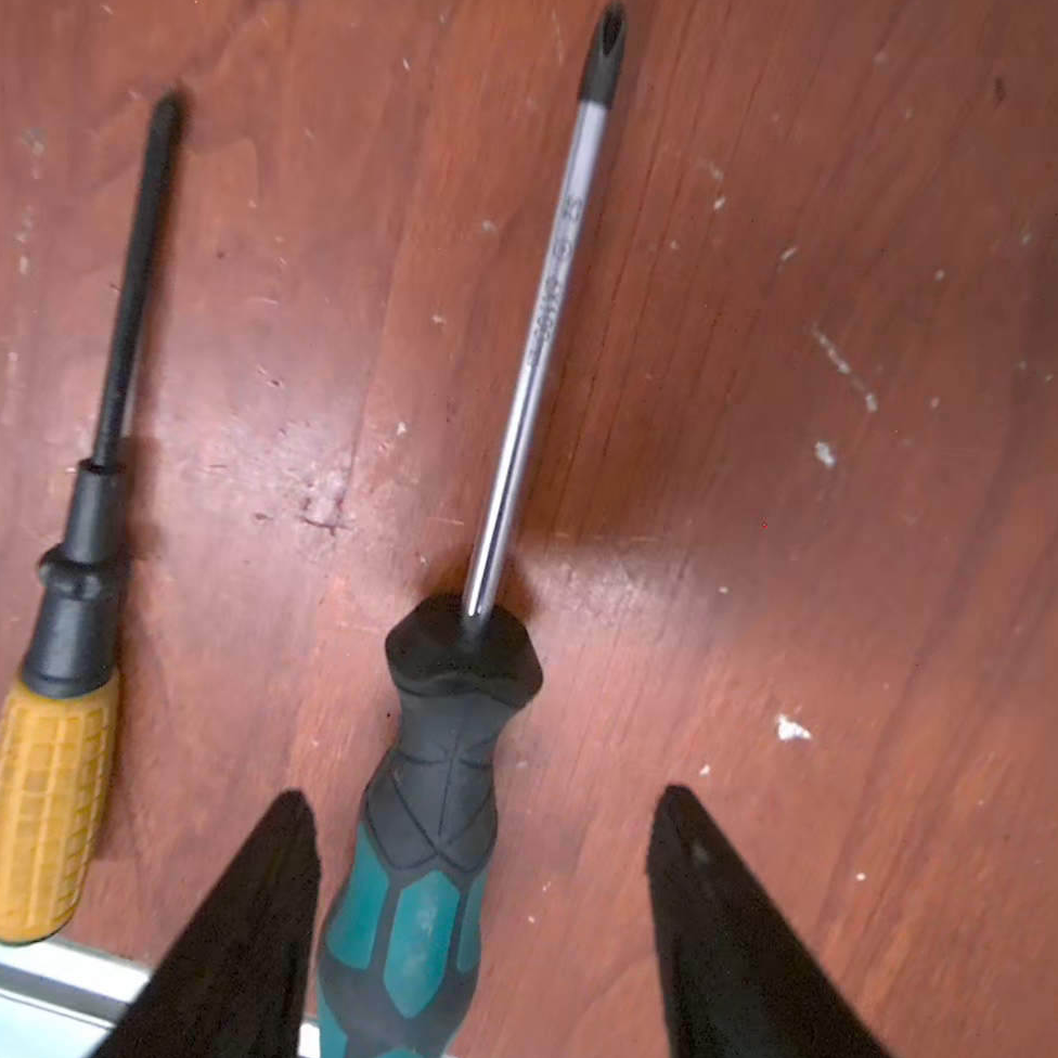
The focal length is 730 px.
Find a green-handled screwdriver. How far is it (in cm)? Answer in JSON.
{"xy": [398, 956], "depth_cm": 13.5}
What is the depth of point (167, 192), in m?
0.132
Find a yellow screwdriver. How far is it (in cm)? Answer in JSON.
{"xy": [51, 758], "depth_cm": 14.3}
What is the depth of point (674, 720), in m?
0.152
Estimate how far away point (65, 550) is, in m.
0.139
